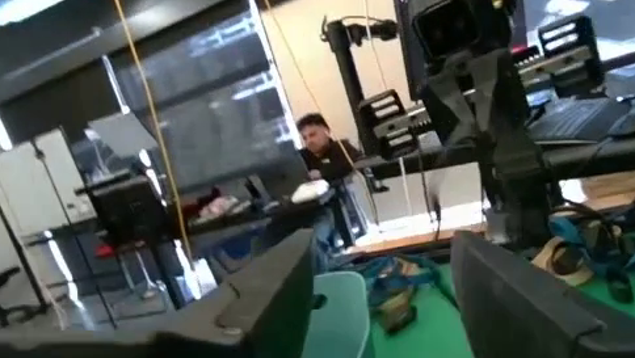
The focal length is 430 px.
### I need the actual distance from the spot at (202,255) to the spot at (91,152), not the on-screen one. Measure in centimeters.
Approx. 135 centimeters

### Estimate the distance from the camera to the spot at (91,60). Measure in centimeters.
Approx. 355 centimeters

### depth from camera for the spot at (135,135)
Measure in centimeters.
Approx. 351 centimeters

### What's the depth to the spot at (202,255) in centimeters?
Approx. 348 centimeters

